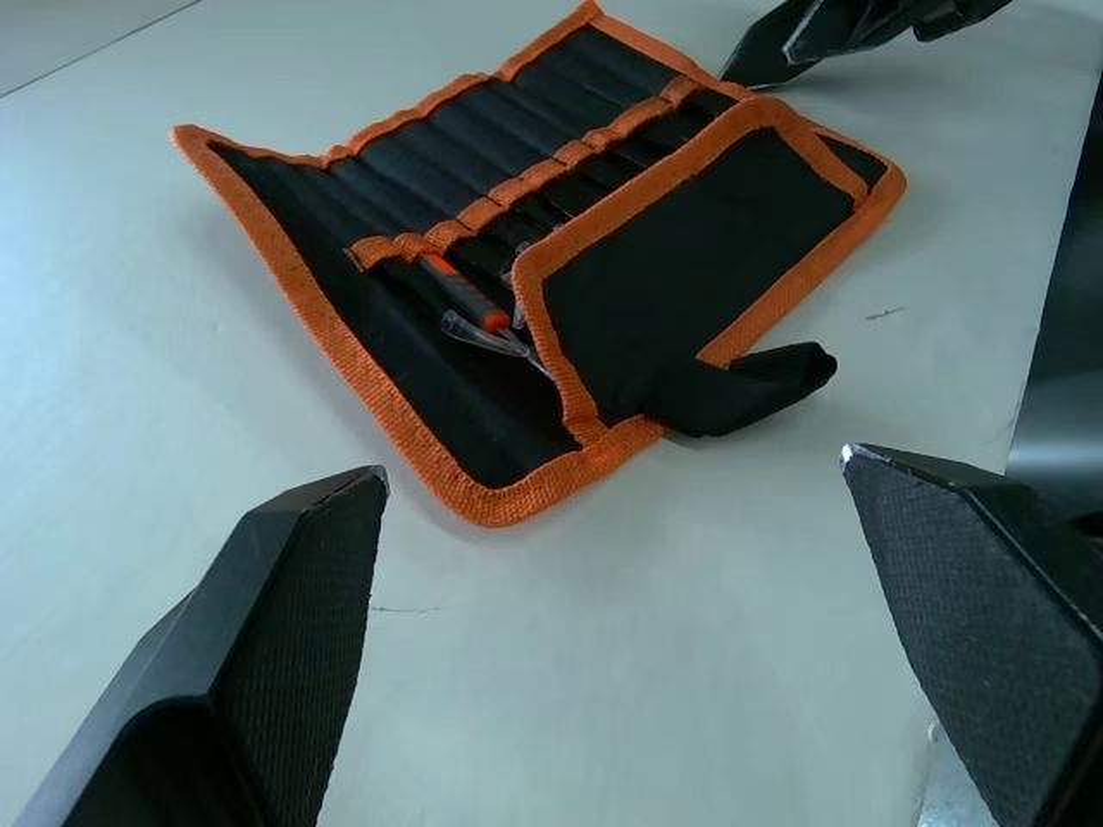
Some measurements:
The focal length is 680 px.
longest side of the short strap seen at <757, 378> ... 0.051 m.
